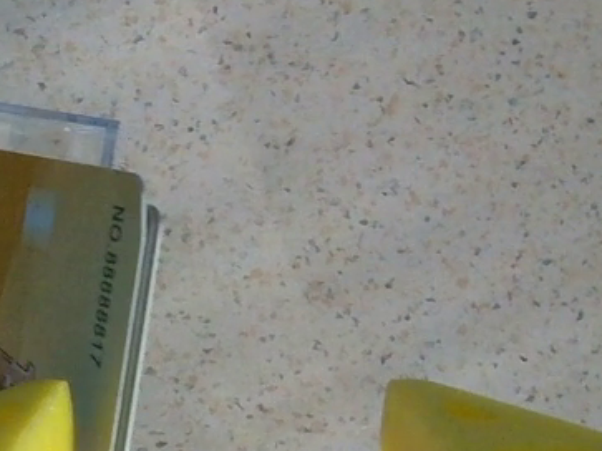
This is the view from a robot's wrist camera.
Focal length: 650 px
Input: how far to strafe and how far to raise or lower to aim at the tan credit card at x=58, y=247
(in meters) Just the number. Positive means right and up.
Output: (-0.028, 0.012)
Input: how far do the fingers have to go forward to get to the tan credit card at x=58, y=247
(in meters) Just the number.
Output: 0.024
